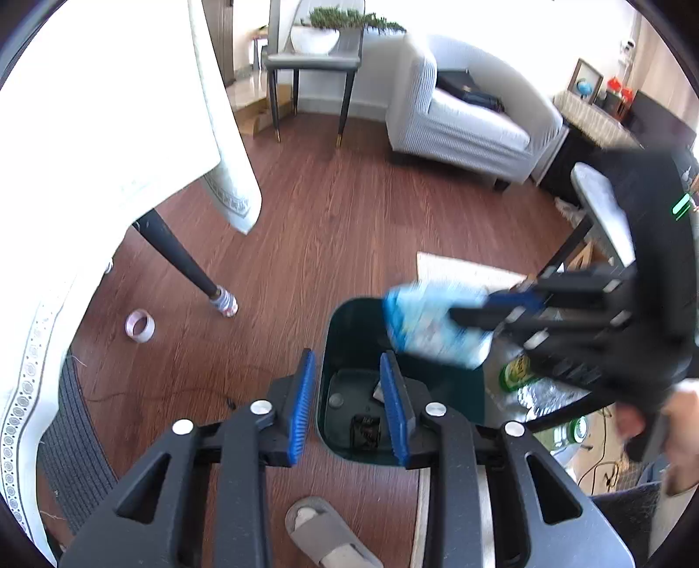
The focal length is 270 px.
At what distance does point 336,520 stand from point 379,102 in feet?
5.823

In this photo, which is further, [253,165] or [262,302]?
[253,165]

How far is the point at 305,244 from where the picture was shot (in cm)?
77.3

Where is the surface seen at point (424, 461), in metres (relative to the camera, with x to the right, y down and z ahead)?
(0.022, 0.049, 0.063)

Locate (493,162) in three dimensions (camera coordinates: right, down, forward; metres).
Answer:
(0.617, -0.536, 0.917)

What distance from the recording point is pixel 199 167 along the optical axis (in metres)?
0.235

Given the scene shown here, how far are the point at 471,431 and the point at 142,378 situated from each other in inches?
28.14

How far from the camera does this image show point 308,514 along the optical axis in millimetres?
381

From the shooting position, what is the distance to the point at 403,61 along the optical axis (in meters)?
0.733

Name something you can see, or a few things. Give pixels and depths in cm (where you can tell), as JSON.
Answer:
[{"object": "dark green trash bin", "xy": [457, 387], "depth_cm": 37.9}, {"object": "armchair", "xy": [458, 117], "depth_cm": 78.4}, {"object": "slipper", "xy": [323, 533]}, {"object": "packet", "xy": [433, 323], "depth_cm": 17.4}, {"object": "tape roll", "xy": [140, 325], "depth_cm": 55.2}]

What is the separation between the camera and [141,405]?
45.8cm

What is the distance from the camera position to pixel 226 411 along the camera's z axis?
0.499 meters

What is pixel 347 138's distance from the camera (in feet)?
3.881

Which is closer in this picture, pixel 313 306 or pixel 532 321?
pixel 532 321

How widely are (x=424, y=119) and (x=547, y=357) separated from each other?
1.002 m

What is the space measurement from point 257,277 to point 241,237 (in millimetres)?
164

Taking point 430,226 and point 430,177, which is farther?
point 430,177

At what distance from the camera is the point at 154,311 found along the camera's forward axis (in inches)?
23.35
